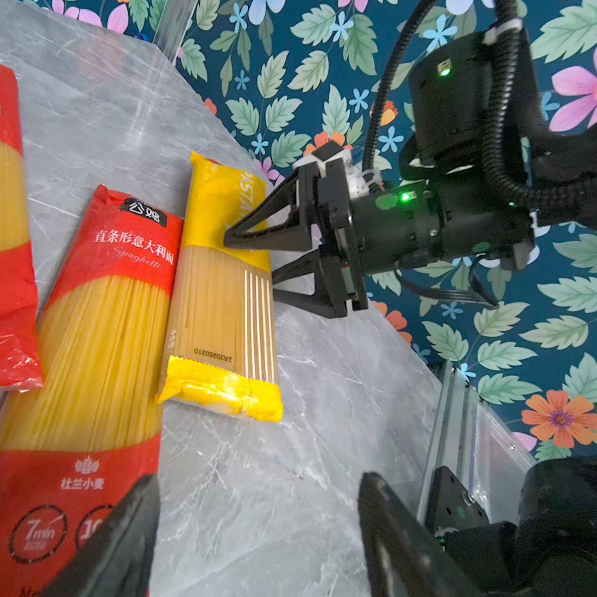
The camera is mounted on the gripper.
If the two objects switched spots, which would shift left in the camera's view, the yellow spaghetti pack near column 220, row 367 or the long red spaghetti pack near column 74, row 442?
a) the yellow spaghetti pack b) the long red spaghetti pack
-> a
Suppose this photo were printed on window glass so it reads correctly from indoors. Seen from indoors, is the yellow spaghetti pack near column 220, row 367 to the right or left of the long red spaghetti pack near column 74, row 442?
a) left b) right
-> b
